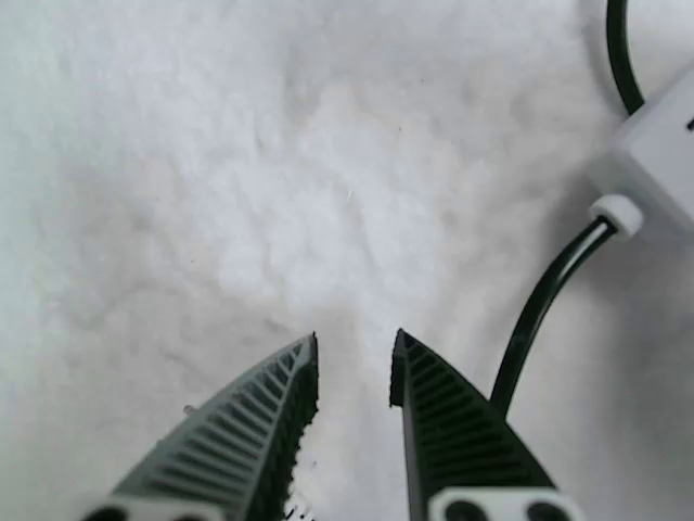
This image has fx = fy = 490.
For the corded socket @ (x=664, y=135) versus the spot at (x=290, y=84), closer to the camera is the corded socket @ (x=664, y=135).
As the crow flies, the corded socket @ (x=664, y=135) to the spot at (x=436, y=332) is 7 centimetres.
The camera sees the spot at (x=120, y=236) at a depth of 16 centimetres.
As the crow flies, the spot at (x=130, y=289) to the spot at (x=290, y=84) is 8 centimetres.
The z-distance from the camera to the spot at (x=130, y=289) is 16 centimetres.
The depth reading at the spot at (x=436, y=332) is 14 centimetres.
